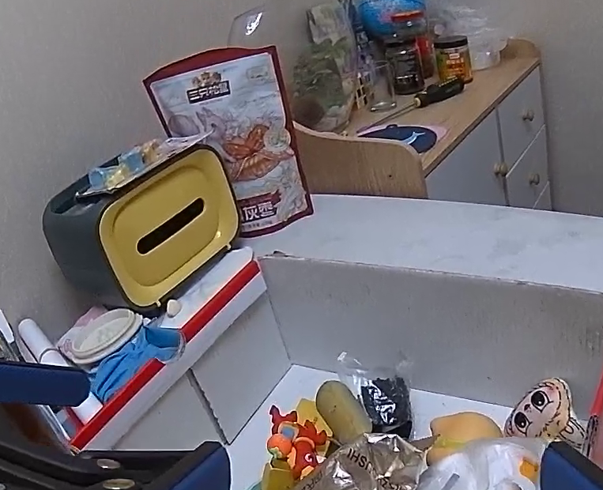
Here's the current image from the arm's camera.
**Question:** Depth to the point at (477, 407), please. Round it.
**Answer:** The point at (477, 407) sits about 40 cm away.

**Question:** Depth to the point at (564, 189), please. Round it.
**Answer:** The point at (564, 189) sits about 124 cm away.

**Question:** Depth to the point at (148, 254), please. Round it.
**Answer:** The point at (148, 254) sits about 63 cm away.

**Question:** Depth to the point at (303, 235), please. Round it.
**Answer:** The point at (303, 235) sits about 73 cm away.

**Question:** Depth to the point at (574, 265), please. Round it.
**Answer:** The point at (574, 265) sits about 53 cm away.

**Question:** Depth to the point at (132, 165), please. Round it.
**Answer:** The point at (132, 165) sits about 62 cm away.

